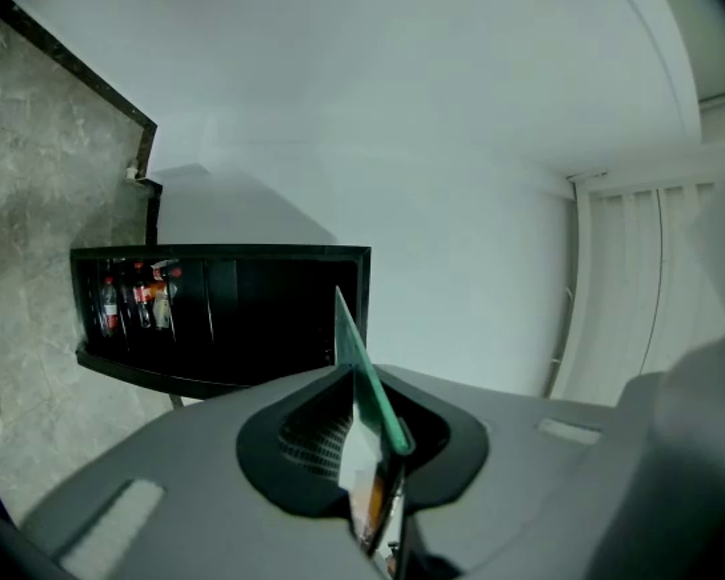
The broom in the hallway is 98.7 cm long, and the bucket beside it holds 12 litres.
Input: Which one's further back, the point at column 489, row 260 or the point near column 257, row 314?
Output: The point at column 489, row 260
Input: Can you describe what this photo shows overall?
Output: A gripper reaches toward a black cabinet that holds a few bottles with red on them. Behind it is a plain pale wall, with a grey marbled surface on the left and white ribbed panels on the right.
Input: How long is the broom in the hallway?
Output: The broom in the hallway is 98.7 cm long.
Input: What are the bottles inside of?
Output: The black cabinet
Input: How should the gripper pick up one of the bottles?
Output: Grip gently around its middle
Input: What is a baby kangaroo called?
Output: A joey
